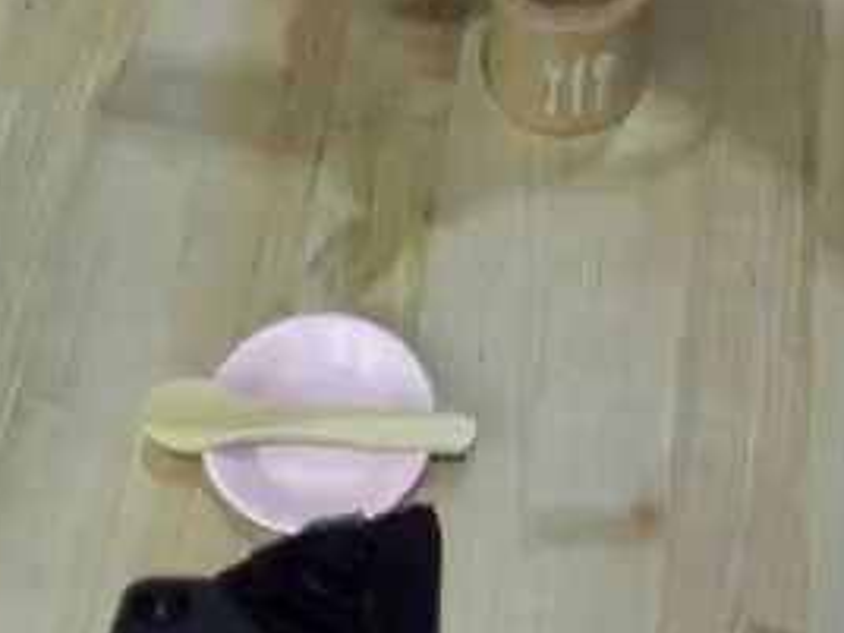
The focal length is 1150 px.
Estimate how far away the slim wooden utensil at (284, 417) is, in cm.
38.0
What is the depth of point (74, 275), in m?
0.421
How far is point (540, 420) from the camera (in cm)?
39.1
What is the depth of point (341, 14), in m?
0.456
